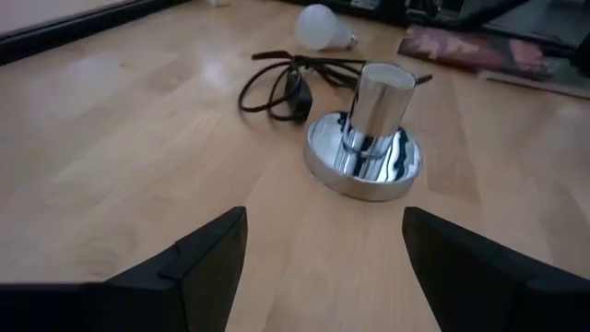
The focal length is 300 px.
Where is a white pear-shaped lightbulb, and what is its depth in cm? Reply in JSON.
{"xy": [323, 32], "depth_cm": 41.5}
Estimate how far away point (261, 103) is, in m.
0.311
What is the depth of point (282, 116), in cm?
28.4
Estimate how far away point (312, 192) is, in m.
0.226
